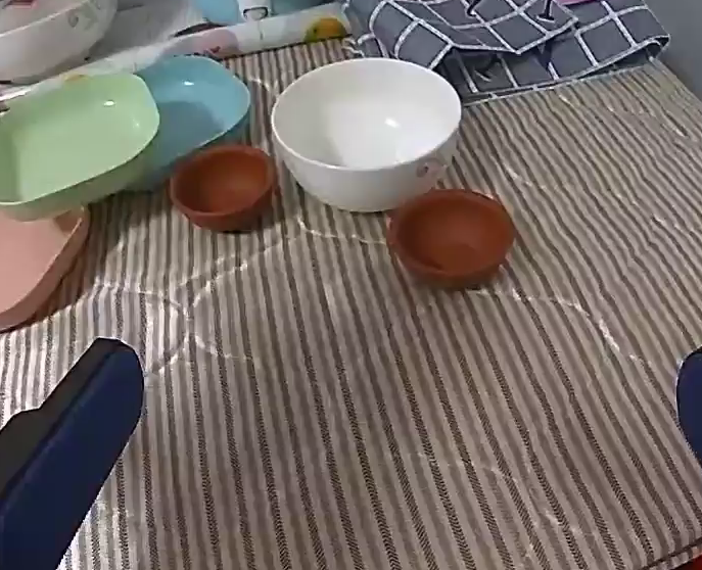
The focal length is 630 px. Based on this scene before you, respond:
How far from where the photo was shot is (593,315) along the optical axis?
0.344m

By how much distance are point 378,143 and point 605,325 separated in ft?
0.655

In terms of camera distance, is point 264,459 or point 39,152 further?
point 39,152

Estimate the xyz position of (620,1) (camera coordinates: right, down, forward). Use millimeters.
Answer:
(246, -253, 493)

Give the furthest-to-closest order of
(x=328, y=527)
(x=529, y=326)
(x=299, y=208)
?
(x=299, y=208) → (x=529, y=326) → (x=328, y=527)

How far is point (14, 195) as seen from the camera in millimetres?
404

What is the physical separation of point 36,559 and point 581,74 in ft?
1.729

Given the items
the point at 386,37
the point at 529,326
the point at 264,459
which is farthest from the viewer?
the point at 386,37

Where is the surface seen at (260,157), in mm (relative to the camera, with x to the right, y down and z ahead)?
(-62, -85, 419)

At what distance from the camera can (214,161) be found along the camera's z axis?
1.401ft

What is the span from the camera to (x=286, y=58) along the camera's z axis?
0.553 m

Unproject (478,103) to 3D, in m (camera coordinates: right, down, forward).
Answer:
(0.102, -0.144, 0.483)

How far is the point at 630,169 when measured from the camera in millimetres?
416

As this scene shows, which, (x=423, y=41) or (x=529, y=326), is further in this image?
(x=423, y=41)

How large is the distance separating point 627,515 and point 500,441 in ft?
0.244

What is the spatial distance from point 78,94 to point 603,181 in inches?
15.98

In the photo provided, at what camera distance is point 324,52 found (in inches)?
21.79

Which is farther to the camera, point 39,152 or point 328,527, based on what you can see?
point 39,152

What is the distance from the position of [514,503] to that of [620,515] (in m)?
0.052

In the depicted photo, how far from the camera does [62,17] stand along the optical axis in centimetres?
50.6

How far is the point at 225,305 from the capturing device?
375 millimetres

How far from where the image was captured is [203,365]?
347mm

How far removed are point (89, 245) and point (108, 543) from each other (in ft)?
0.710
